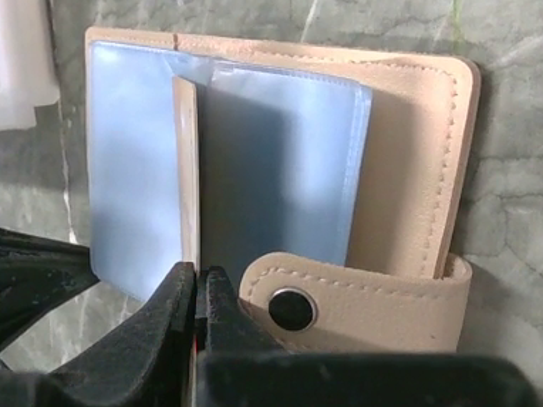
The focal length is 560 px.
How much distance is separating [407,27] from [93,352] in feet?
0.301

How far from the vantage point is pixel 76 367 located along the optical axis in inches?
3.04

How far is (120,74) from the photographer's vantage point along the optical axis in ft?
0.638

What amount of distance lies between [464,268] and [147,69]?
120 mm

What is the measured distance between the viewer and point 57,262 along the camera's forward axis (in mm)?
219

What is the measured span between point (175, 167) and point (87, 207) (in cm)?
8.6

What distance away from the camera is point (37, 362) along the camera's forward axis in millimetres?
343

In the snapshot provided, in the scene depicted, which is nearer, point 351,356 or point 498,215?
point 351,356

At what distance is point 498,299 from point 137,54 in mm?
133

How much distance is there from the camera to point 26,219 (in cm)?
31.1

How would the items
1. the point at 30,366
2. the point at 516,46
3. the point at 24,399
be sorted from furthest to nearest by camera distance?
the point at 30,366
the point at 516,46
the point at 24,399

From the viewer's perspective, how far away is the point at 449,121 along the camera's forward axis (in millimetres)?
117

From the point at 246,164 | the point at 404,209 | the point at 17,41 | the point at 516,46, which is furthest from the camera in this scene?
the point at 17,41

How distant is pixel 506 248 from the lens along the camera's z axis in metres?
0.117

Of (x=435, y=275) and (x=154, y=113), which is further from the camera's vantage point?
(x=154, y=113)

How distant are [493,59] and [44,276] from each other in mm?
180

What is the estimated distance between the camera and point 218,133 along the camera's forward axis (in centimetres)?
16.4

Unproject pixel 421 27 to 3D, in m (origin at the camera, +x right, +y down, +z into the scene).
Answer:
(0.031, -0.037, 0.121)

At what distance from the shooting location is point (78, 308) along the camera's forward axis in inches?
10.97

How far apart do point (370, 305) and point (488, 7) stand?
0.063m

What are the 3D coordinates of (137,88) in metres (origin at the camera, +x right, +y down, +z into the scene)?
(-0.047, -0.040, 0.191)

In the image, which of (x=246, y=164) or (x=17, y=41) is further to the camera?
(x=17, y=41)

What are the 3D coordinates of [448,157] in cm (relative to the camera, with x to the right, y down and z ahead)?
(3.6, -0.9, 11.9)
